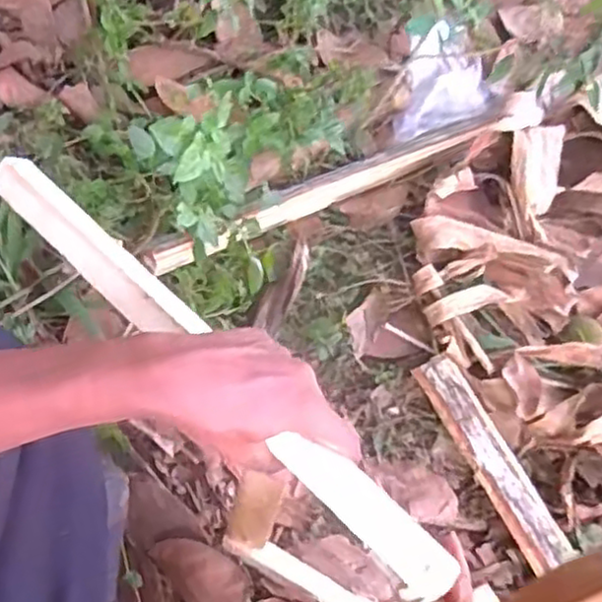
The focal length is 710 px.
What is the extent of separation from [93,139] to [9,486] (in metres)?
0.411

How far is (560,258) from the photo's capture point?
0.743 metres

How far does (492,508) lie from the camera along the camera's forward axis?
674 mm

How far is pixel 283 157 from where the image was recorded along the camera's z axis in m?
0.784

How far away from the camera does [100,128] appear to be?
0.736m

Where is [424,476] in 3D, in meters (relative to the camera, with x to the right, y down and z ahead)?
(0.117, 0.169, 0.682)

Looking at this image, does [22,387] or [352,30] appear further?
[352,30]

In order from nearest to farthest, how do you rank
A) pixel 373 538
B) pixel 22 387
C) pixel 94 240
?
pixel 22 387, pixel 373 538, pixel 94 240

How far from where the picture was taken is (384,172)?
2.683 feet

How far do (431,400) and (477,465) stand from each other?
7.7 cm

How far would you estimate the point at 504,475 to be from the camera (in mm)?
668

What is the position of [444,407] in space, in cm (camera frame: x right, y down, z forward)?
(13.8, 10.4, 69.8)

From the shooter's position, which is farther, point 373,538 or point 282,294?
point 282,294

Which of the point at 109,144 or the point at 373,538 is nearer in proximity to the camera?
the point at 373,538

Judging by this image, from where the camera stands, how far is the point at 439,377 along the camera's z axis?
0.708m

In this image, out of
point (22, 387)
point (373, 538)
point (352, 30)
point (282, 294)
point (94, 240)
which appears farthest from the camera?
point (352, 30)

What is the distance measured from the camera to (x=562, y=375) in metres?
0.727

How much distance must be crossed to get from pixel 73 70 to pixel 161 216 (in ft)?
0.837

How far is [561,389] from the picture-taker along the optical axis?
28.34 inches

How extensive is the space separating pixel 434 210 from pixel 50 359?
47.5cm

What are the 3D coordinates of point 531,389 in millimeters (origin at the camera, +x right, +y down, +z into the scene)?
(222, 88, 710)

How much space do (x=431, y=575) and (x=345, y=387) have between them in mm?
323

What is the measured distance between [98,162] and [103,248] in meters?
0.292
